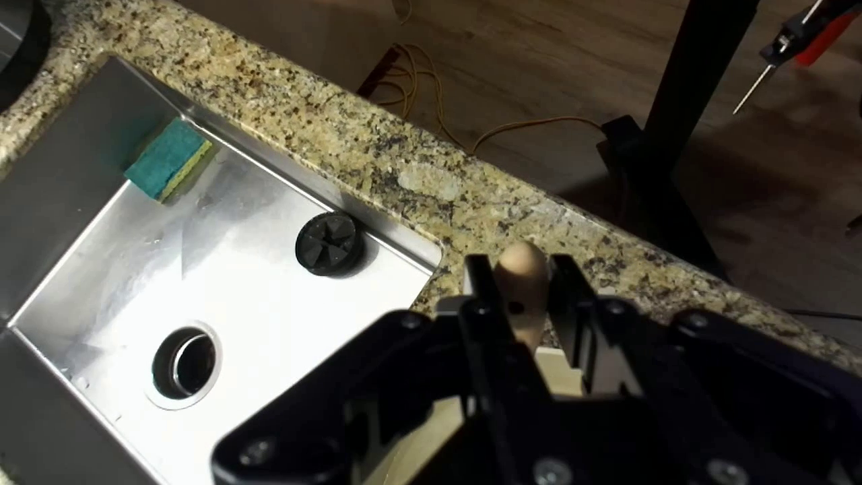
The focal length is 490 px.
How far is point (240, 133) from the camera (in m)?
0.571
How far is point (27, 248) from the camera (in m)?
0.659
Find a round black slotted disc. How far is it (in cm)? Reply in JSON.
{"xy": [330, 238], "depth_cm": 61.3}
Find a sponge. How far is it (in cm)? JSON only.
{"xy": [166, 162], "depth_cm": 70.3}
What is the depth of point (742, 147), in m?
1.283
